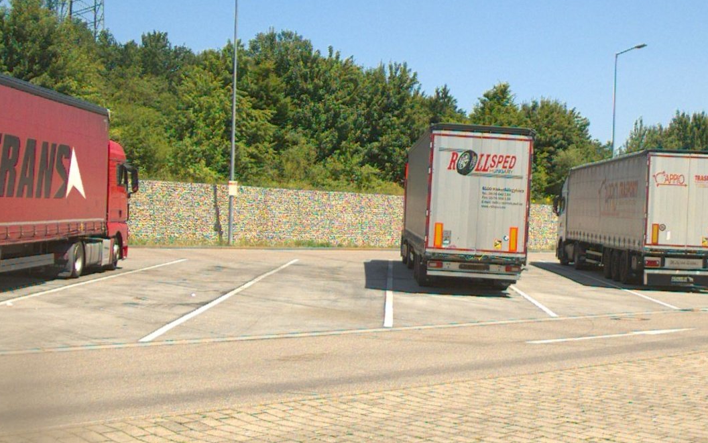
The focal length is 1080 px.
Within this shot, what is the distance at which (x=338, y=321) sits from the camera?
19.2 meters

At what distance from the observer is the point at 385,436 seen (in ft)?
24.9

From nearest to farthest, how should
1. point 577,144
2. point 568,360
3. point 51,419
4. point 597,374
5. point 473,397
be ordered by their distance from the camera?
point 51,419 < point 473,397 < point 597,374 < point 568,360 < point 577,144

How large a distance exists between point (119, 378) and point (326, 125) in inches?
1860

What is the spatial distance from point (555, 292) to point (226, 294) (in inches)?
380

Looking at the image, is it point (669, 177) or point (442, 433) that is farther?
point (669, 177)

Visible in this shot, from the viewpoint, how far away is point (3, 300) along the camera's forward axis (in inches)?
809

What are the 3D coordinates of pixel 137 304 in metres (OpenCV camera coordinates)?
(-4.09, 1.50, 20.70)

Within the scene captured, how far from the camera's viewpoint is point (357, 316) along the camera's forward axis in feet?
66.7

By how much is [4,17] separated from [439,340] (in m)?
34.3

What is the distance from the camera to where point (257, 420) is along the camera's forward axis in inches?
314

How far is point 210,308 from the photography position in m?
20.8

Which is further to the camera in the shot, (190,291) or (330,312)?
(190,291)

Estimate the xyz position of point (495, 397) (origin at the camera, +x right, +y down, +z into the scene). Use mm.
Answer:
(1239, 1467, 9426)

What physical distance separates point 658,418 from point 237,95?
149 feet

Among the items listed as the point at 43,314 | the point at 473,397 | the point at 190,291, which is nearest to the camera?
the point at 473,397

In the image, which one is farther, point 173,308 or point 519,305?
point 519,305

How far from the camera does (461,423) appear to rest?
8.15 metres

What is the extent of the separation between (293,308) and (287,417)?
13.1 metres

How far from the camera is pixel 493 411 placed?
865 cm

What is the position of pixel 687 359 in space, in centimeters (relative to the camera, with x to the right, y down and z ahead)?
(396, 156, 1265)

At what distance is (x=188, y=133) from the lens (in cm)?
5224

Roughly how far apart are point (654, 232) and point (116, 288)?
1604 centimetres
